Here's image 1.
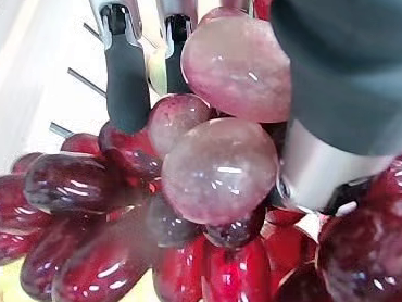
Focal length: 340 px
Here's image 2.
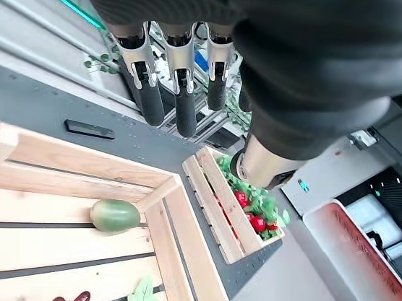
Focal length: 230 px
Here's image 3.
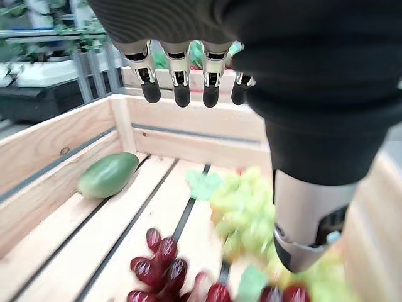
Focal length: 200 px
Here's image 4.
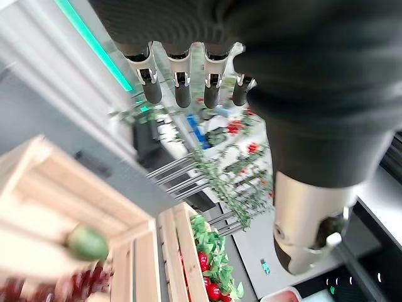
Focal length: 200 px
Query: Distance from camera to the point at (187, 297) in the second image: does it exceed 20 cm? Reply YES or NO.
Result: YES
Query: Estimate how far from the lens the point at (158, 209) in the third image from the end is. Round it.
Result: 46 cm
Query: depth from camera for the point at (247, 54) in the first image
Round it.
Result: 9 cm
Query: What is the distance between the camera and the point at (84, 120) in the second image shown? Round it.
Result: 56 cm
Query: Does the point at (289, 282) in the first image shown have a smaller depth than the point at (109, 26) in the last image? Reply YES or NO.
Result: NO
